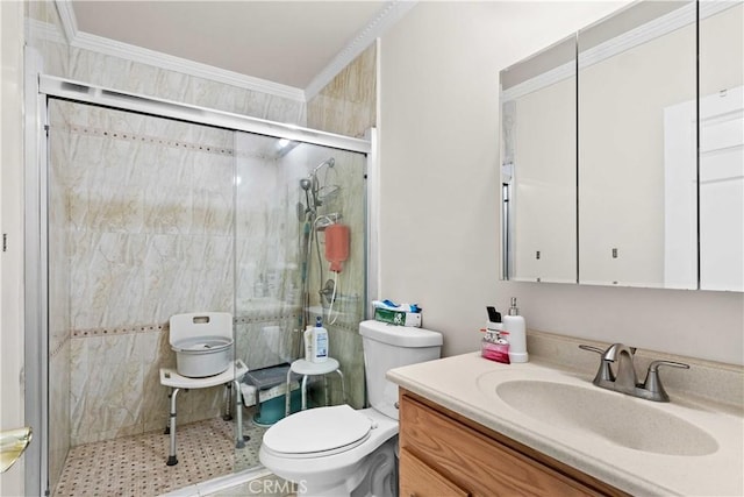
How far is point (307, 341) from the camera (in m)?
2.07
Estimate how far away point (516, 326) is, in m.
1.20
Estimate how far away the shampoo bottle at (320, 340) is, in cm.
208.2
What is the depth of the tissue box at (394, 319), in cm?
177.1
